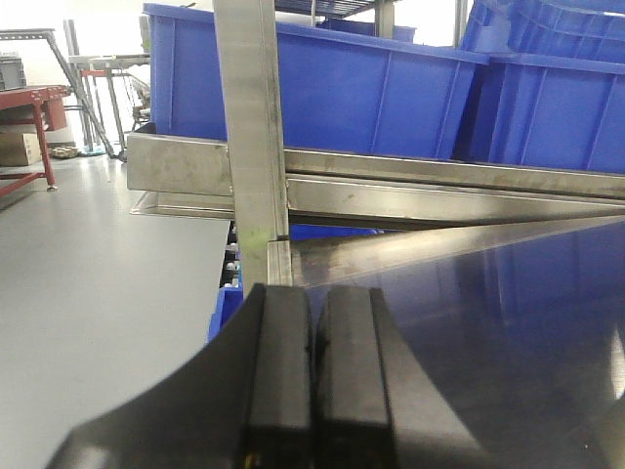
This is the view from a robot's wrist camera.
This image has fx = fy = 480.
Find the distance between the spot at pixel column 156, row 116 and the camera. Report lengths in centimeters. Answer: 64.1 centimeters
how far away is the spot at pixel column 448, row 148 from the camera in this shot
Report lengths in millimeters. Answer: 706 millimeters
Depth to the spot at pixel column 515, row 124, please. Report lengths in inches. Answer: 25.3 inches
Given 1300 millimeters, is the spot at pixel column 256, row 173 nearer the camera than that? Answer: Yes
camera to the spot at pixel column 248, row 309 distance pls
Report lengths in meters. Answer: 0.104 meters
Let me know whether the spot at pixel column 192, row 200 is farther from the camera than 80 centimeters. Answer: No
